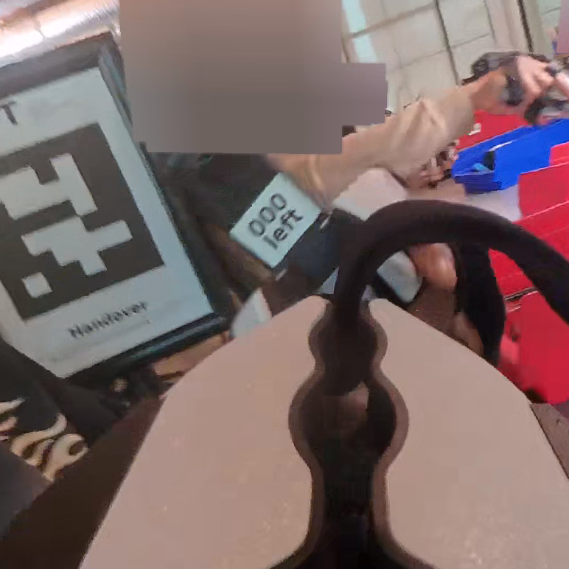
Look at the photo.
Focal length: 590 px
Estimate the distance between the camera and the point at (140, 491). Give it in inches. Answer in JSON. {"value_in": 3}
Compare the depth of the point at (165, 454) and the point at (3, 112); which is closer to the camera? Answer in JSON. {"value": "point at (165, 454)"}
What's the length of the vector from the point at (425, 136) to the point at (165, 454)? Give it in inches. Answer in JSON. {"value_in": 29}
Could you check if the point at (379, 502) is closer to the camera than 1.2 inches? Answer in JSON. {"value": false}
Quick one: depth of the point at (334, 328)? Give it in inches. Answer in JSON. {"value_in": 5}
